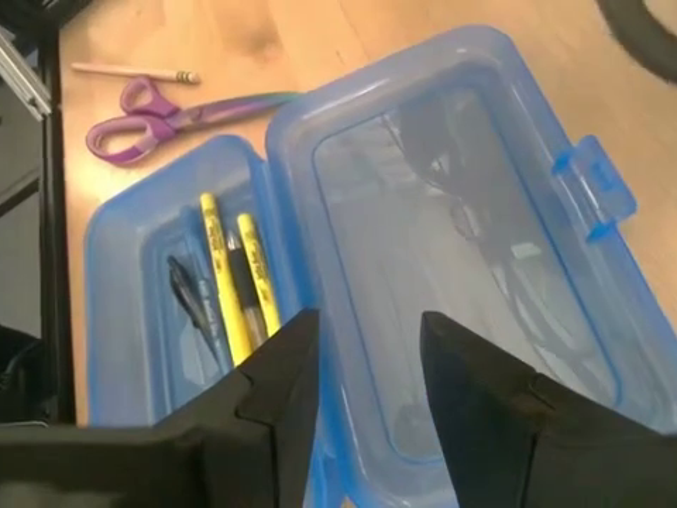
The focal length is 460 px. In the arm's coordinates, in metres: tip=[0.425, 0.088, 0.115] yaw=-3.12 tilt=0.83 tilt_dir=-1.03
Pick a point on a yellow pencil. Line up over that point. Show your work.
Yellow pencil: pixel (234, 319)
Where the gripper would land: (476, 371)
Offset right in the picture ≈ -0.129 m
Offset up in the picture ≈ 0.033 m
Picture right, in the arm's axes = (cos(yaw), sin(yaw)) = (cos(-3.12), sin(-3.12)) = (-1.000, -0.022)
Picture up, in the arm's axes = (-sin(yaw), cos(yaw)) = (0.022, -1.000)
Move = offset right × picture right + offset up × picture up = -0.129 × (-1.000, -0.022) + 0.033 × (0.022, -1.000) = (0.130, -0.030) m
Goal = tip + move = (0.425, 0.088) + (0.130, -0.030) = (0.555, 0.058) m
Distance to move = √(0.130² + (-0.030)²) = 0.133 m
Lined up to begin with (within 0.02 m)? 0.133 ≥ 0.02, so no
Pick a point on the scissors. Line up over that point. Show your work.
Scissors: pixel (155, 117)
Where the gripper would land: (476, 371)
Offset right in the picture ≈ -0.223 m
Offset up in the picture ≈ 0.201 m
Picture right, in the arm's axes = (cos(yaw), sin(yaw)) = (cos(-3.12), sin(-3.12)) = (-1.000, -0.022)
Picture up, in the arm's axes = (-sin(yaw), cos(yaw)) = (0.022, -1.000)
Move = offset right × picture right + offset up × picture up = -0.223 × (-1.000, -0.022) + 0.201 × (0.022, -1.000) = (0.227, -0.196) m
Goal = tip + move = (0.425, 0.088) + (0.227, -0.196) = (0.652, -0.108) m
Distance to move = √(0.227² + (-0.196)²) = 0.300 m
Lined up to begin with (within 0.02 m)? 0.300 ≥ 0.02, so no
